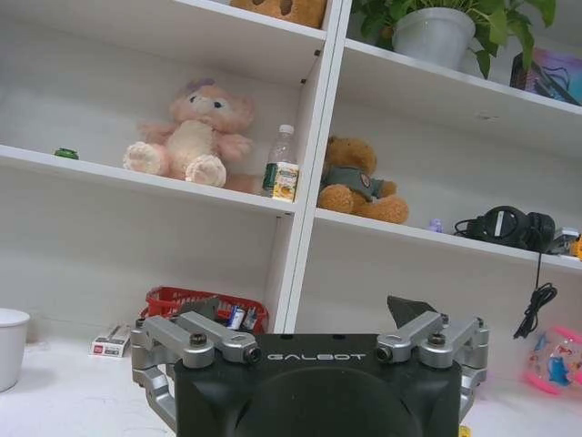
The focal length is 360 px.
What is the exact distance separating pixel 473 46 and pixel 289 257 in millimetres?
748

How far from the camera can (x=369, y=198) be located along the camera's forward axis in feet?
2.71

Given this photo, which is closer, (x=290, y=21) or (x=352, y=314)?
(x=290, y=21)

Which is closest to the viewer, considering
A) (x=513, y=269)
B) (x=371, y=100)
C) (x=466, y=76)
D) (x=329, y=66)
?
(x=329, y=66)

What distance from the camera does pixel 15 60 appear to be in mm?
811

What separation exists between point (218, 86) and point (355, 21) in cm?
38.8

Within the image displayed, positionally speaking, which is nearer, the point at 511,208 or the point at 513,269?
the point at 511,208

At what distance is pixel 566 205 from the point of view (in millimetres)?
1050

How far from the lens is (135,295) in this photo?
0.84 m

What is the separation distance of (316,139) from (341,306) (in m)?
0.46

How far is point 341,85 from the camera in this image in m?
0.86

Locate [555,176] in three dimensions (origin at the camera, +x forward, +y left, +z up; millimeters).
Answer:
(1046, -794, 136)

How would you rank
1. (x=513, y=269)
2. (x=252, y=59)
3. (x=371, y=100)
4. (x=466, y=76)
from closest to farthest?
(x=466, y=76)
(x=252, y=59)
(x=371, y=100)
(x=513, y=269)

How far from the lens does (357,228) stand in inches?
30.17

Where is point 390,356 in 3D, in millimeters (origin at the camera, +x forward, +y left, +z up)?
(121, -35, -46)

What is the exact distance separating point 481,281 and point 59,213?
3.622ft

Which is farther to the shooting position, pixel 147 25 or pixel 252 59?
pixel 252 59

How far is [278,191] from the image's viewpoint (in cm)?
70.0

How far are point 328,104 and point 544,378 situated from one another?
36.39 inches

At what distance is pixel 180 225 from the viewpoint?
0.86 m

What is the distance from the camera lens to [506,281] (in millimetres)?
1007

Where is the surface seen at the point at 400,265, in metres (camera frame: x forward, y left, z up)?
(0.955, -0.304, -0.117)

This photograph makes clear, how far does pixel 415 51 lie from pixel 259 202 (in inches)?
19.09
